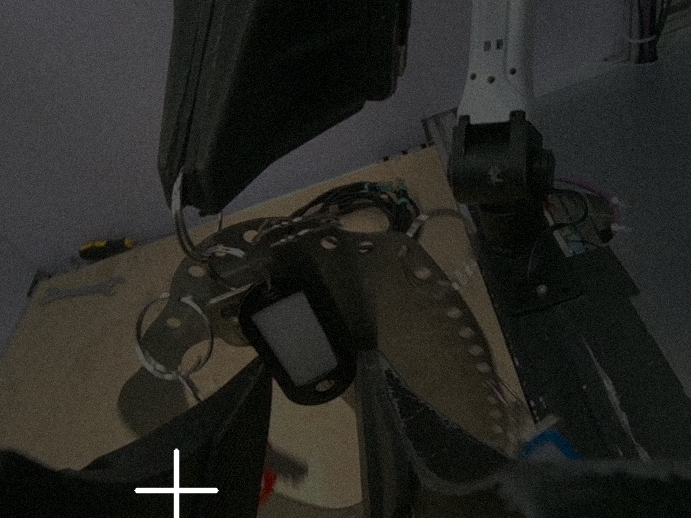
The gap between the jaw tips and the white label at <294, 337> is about 1.9 cm.
